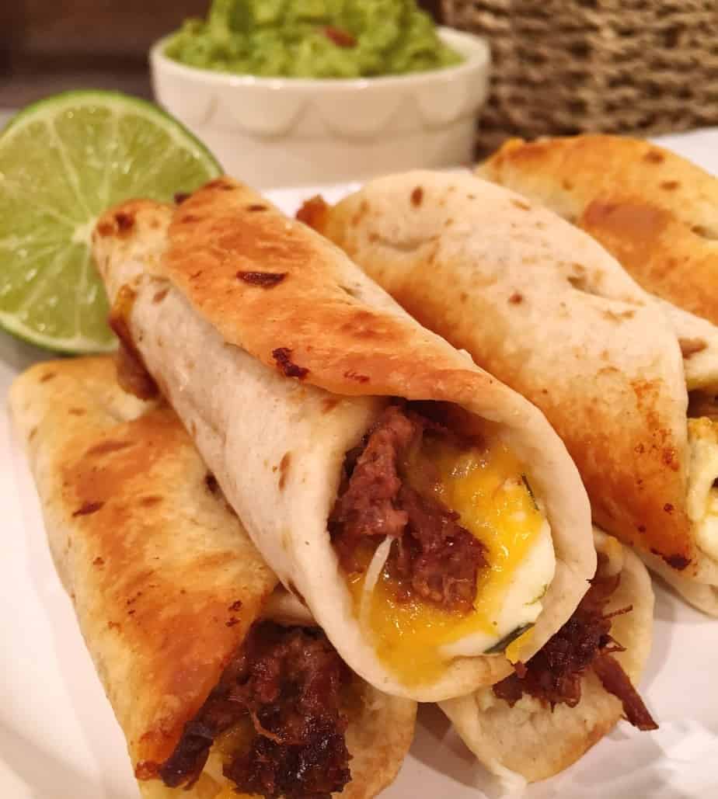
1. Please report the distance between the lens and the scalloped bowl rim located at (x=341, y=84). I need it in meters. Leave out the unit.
0.408
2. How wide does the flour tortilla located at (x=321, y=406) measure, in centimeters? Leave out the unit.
4.0
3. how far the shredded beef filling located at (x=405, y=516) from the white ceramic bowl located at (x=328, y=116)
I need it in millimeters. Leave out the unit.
232
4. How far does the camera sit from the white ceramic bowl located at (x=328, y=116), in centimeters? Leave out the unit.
41.4
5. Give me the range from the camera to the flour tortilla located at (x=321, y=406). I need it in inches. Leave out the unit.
8.5
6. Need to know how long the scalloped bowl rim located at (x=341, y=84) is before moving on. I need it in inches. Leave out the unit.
3.9
